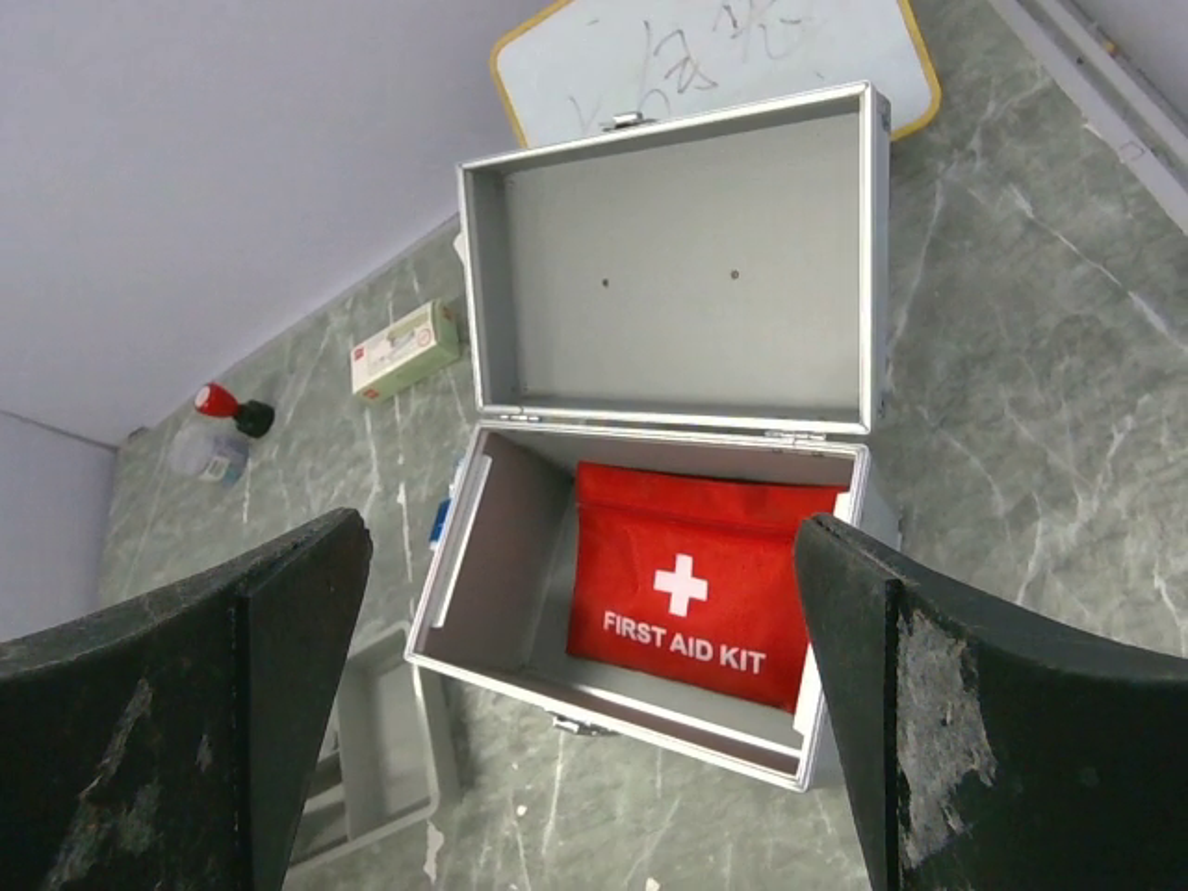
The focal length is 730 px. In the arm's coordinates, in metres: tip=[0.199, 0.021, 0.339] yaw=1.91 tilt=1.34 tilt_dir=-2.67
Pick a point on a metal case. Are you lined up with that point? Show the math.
Metal case: pixel (678, 277)
Spot straight below the gripper: (903, 679)
Error right in the image: about -0.066 m
Error up in the image: about 0.214 m
Image right, in the arm's axes = (cos(yaw), sin(yaw)) = (cos(1.91), sin(1.91)) = (-0.333, 0.943)
Image up, in the arm's axes = (-sin(yaw), cos(yaw)) = (-0.943, -0.333)
Move = error right * image right + error up * image up = -0.066 * (-0.333, 0.943) + 0.214 * (-0.943, -0.333) = (-0.180, -0.134) m
New position = tip + move = (0.199, 0.021) + (-0.180, -0.134) = (0.019, -0.113) m
Distance to move = sqrt((-0.180)^2 + (-0.134)^2) = 0.224 m
Lined up (within 0.02 m)? 0.224 >= 0.02, so no
